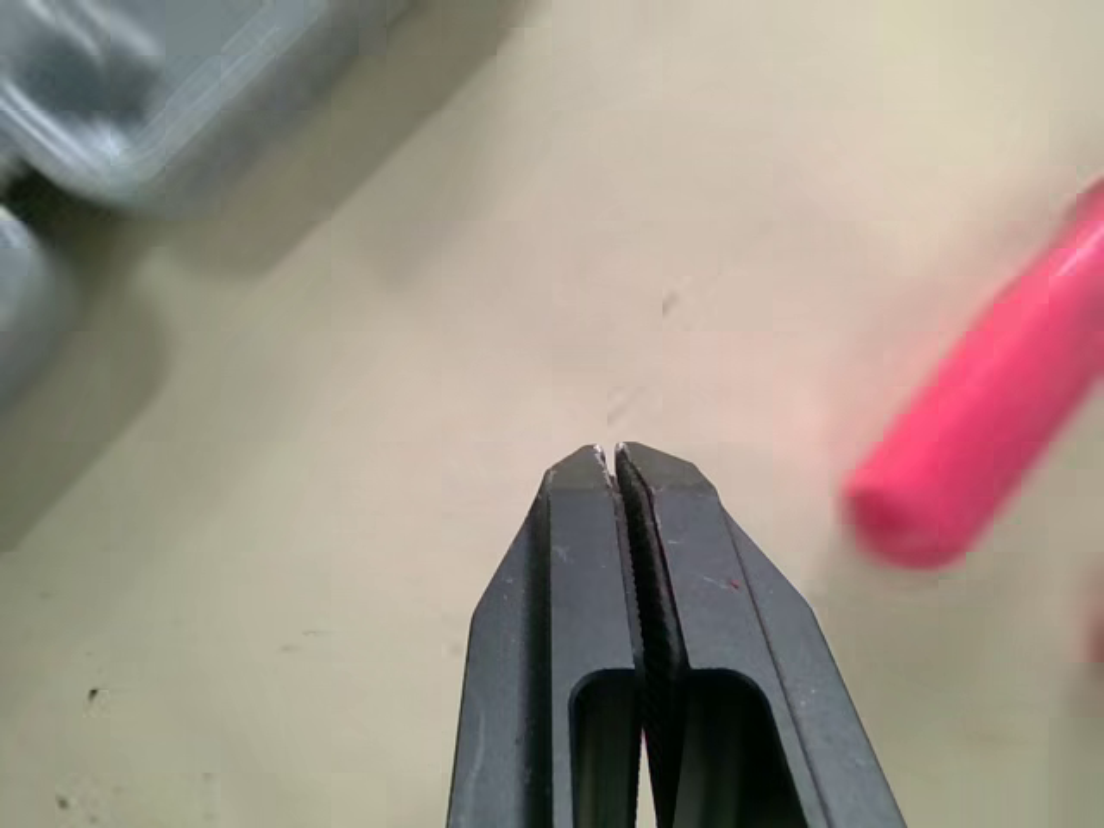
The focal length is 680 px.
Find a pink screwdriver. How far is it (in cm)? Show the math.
Pixel: (984, 440)
Endpoints: (956, 343), (1061, 424)
Size in the image = √((1061 − 956)² + (424 − 343)²) = 133 px
True size ≈ 2.2 cm
Depth = focal length × true size ÷ size in the image = 680 × 2.2 ÷ 133 = 11.2 cm
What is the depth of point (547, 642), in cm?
6.1
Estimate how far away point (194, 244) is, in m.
0.122
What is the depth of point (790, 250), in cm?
12.9
